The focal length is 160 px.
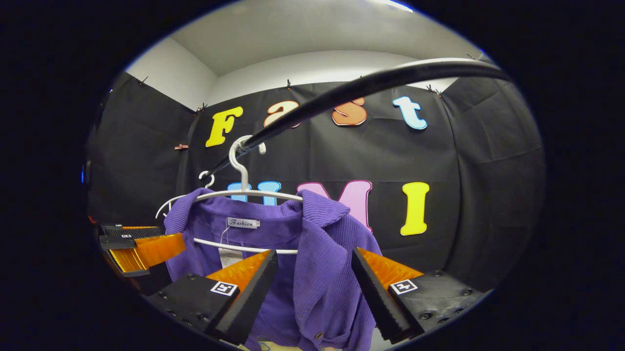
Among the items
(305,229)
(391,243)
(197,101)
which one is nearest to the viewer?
(305,229)

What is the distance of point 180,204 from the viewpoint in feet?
0.580

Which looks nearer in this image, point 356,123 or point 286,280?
point 286,280

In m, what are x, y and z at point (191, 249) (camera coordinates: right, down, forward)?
(-0.192, 0.125, 0.164)

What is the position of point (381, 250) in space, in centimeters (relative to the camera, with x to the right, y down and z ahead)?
(30.7, 36.5, 59.3)

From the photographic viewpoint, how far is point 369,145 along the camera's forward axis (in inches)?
28.22

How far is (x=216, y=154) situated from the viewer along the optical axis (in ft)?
2.695

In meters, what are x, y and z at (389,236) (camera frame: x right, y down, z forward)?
(0.343, 0.294, 0.602)

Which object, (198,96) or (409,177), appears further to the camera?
(198,96)

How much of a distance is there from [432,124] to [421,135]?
0.160 m

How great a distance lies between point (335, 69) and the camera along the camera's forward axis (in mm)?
1267

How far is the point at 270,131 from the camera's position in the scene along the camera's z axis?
0.159m

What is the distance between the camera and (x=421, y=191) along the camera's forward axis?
62.2 centimetres

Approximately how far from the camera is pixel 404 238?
589 mm

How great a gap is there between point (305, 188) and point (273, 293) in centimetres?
53.9

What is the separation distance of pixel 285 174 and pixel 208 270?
1.961 ft

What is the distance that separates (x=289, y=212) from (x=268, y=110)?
0.845 m

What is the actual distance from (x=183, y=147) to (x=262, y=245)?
1131 millimetres

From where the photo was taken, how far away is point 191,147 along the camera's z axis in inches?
33.99

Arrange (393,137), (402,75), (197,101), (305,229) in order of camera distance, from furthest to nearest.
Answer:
(197,101), (393,137), (305,229), (402,75)

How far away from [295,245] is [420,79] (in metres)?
0.261

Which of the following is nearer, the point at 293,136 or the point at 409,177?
the point at 409,177

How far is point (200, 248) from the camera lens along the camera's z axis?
0.191 meters
